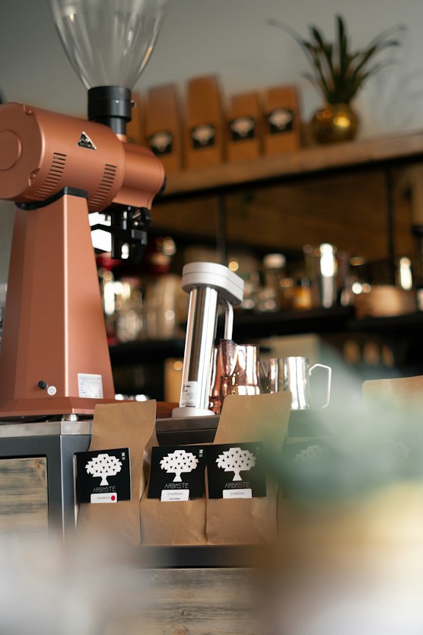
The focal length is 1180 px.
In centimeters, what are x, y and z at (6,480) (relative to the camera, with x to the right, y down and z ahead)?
(-35, 28, 199)

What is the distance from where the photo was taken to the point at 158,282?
16.6ft

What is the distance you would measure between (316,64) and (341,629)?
4.48m

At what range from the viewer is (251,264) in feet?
16.3

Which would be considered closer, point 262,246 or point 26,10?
point 262,246

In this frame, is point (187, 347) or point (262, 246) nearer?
point (187, 347)

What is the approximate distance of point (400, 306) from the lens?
4331 millimetres

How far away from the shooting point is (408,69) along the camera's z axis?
472cm

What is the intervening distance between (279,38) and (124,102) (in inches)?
115

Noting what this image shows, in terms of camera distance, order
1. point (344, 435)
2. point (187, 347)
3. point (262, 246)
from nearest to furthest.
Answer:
point (344, 435), point (187, 347), point (262, 246)

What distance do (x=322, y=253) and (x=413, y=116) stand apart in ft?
2.19

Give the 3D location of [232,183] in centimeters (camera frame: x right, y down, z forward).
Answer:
(9, -54, 485)

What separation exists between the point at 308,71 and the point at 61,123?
3.09 metres

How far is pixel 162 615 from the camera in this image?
1.78 m

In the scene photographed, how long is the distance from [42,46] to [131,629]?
4.64 m

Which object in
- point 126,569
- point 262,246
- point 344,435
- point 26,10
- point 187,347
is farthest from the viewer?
point 26,10

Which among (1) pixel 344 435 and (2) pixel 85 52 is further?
(2) pixel 85 52

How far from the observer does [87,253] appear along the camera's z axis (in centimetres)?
211

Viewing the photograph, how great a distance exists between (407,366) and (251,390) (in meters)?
2.68

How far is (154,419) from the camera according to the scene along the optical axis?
187 cm

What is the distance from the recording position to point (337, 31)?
16.2 ft

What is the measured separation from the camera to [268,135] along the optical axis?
4.88m

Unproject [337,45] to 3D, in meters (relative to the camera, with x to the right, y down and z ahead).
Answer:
(0.52, -1.11, 4.92)
